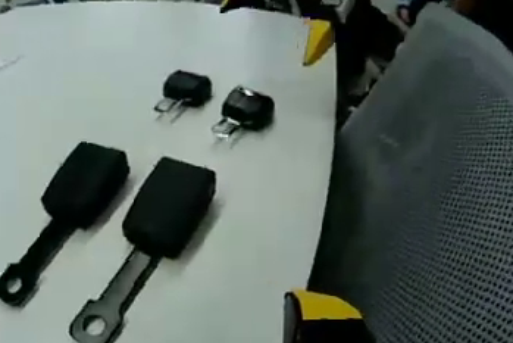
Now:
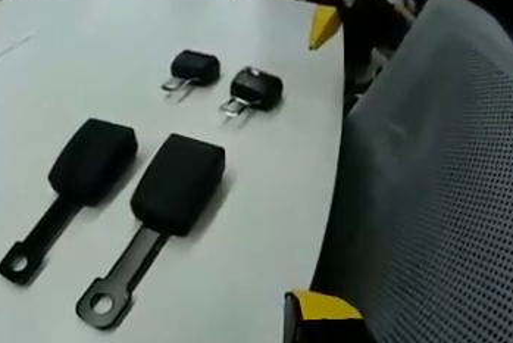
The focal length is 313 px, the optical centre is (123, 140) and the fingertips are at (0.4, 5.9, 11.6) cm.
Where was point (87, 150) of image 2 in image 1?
[79, 173]
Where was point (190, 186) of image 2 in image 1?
[181, 209]
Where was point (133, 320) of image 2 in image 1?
[124, 341]
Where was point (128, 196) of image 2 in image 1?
[120, 219]
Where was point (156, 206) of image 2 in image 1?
[147, 229]
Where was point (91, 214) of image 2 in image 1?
[84, 236]
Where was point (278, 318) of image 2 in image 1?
[277, 321]
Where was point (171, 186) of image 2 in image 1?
[162, 209]
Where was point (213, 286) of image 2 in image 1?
[203, 308]
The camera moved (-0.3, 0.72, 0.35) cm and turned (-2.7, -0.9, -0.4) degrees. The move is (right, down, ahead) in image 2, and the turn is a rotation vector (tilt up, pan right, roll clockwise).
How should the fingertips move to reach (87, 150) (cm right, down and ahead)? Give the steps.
Match in image 1: (79, 173)
Lens distortion: small
Corrected for the turn = (79, 173) rotated by (2.7, 0.9, 0.4) degrees = (84, 158)
Disparity in y = 158 - 150 = 8 px, too small to triangulate
Estimated depth ≈ 25.2 cm
Right of the camera = (x - centre x) · depth / focal length = (87 - 123) · 25.2 / 313 = -2.9 cm
Down from the camera = (y - centre y) · depth / focal length = (150 - 140) · 25.2 / 313 = 0.8 cm
Offset = (right, down, depth) - fingertips = (-2.9, 0.8, 25.2) - (0.4, 5.9, 11.6) = (-3.3, -5.1, 13.6) cm
Between the fingers? no
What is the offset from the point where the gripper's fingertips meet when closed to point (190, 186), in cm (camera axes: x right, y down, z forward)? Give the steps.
Match in image 1: (181, 209)
Lens distortion: small
Corrected for the turn = (181, 209) rotated by (2.7, 0.9, 0.4) degrees = (185, 194)
Disparity in y = 194 - 186 = 8 px, too small to triangulate
Estimated depth ≈ 21.1 cm
Right of the camera ≈ 4.7 cm
Down from the camera ≈ 3.2 cm
Offset = (right, down, depth) - fingertips = (4.7, 3.2, 21.1) - (0.4, 5.9, 11.6) = (4.3, -2.7, 9.5) cm
Between the fingers? no
